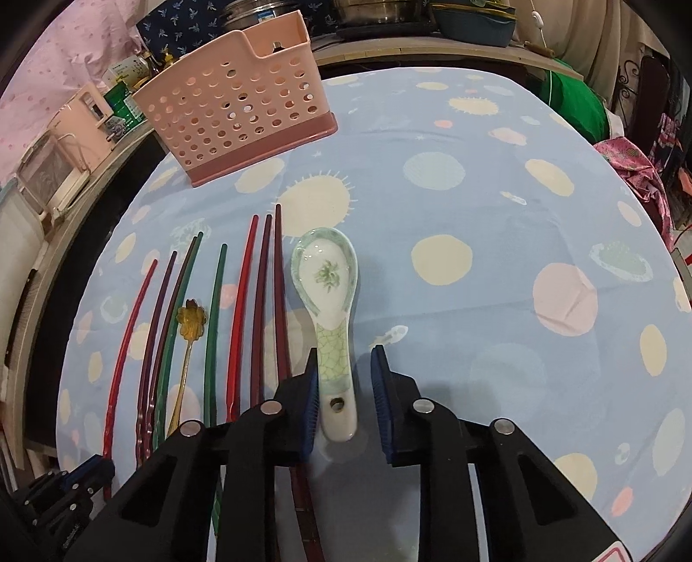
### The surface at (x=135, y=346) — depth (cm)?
around 17 centimetres

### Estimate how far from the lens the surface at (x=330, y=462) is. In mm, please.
around 108 millimetres

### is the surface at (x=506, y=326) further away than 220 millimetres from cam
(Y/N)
N

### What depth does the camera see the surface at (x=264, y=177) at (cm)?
around 23 centimetres

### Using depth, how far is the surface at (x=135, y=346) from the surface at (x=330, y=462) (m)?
around 0.19 metres

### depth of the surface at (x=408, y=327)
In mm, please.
around 132 millimetres

